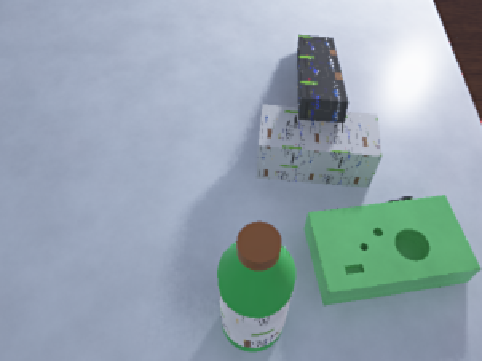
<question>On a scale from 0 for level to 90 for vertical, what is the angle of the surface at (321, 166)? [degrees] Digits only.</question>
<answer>90</answer>
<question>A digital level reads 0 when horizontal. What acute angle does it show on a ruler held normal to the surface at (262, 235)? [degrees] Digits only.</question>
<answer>90</answer>
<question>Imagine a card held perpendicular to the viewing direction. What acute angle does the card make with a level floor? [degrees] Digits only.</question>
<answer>35</answer>
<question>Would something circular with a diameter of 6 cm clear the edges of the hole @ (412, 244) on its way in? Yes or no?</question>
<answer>no</answer>
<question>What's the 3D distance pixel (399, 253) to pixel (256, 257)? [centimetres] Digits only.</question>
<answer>23</answer>
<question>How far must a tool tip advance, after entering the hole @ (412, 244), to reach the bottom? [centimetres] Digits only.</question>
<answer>2</answer>
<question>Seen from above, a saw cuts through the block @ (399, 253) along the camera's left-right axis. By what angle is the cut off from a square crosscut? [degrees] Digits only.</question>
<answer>82</answer>
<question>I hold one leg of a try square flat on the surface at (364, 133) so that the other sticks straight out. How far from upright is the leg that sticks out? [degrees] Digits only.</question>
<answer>0</answer>
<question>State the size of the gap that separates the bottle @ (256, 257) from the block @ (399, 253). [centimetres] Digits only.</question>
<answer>4</answer>
